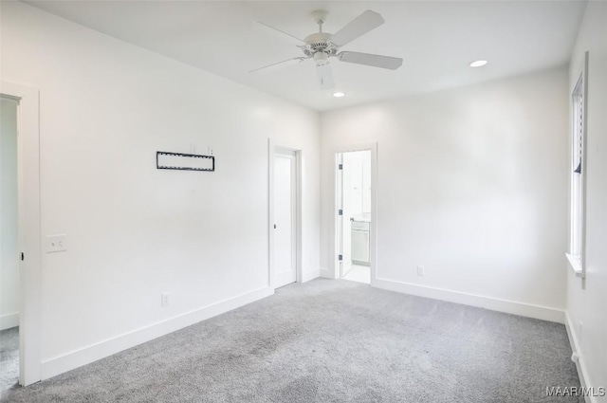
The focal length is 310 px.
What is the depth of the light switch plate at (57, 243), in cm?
236.7
